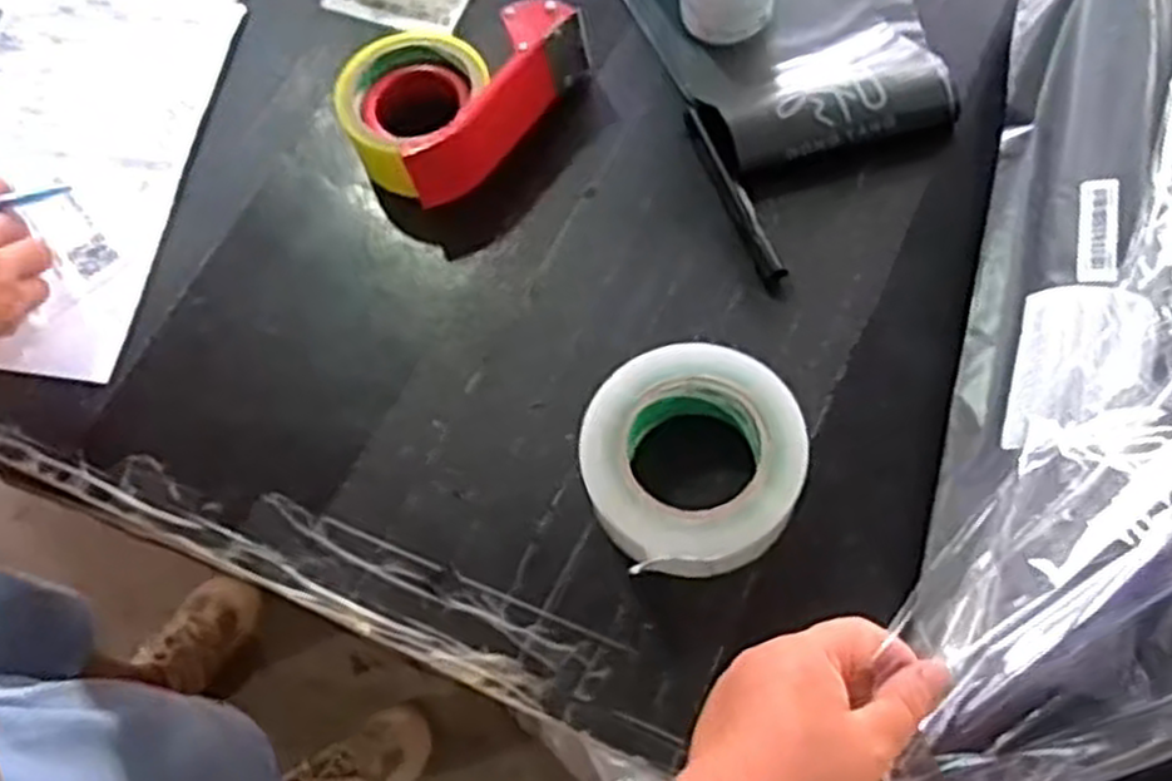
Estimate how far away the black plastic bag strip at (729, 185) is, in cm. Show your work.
Opposite edges: (687, 105), (780, 288)
Actual size ≈ 13.5 cm
Size in pixels = sqrt((780 - 687)^2 + (288 - 105)^2) = 205 px
Focal length ≈ 980 px
Distance from the camera = focal length * actual size / size in pixels = 980 * 13.5 / 205 = 64.5 cm
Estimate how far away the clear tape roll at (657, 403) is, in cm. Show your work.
Opposite edges: (694, 342), (694, 579)
Actual size ≈ 13.6 cm
Size in pixels = 579 - 342 = 237 px
Distance from the camera = focal length * actual size / size in pixels = 980 * 13.6 / 237 = 56.2 cm
